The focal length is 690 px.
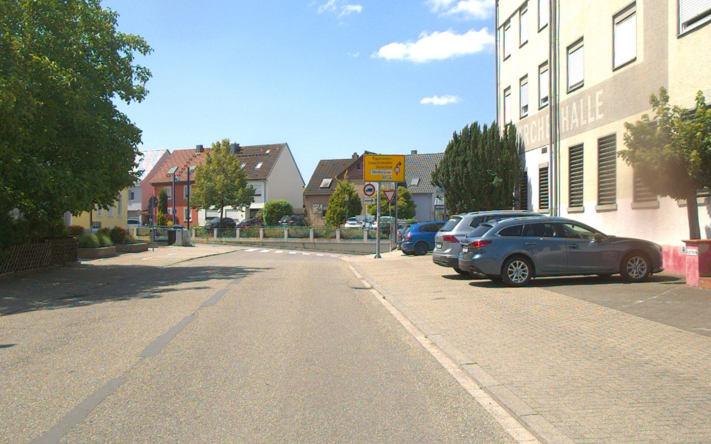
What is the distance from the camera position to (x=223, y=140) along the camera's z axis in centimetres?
6984

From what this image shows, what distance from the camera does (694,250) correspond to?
13785 mm

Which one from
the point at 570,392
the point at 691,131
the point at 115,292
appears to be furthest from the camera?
the point at 115,292

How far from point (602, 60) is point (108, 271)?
17.3 m

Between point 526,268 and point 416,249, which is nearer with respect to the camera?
point 526,268

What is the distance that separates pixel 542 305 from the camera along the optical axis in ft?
39.8

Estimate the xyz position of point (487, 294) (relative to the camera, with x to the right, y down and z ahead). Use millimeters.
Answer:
(2693, 1408, 14160)

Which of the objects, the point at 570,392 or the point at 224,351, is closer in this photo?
the point at 570,392

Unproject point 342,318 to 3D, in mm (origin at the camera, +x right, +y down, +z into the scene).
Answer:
(-205, 1477, 11151)

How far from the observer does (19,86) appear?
646 inches

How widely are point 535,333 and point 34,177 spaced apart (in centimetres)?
1463

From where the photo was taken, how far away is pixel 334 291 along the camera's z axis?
51.4ft

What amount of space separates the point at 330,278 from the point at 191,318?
870cm

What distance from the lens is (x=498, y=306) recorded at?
1222 centimetres

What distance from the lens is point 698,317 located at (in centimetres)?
1029

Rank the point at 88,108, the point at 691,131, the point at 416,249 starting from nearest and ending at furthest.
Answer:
the point at 691,131
the point at 88,108
the point at 416,249

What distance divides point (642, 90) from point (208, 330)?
1447 cm

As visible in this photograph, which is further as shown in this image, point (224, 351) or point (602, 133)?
point (602, 133)

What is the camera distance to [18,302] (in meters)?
14.8

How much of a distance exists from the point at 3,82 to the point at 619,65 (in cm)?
1674

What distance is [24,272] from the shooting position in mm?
20887

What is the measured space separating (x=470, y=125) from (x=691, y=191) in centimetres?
1579

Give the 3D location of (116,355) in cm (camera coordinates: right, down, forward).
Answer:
(-276, 147, 800)
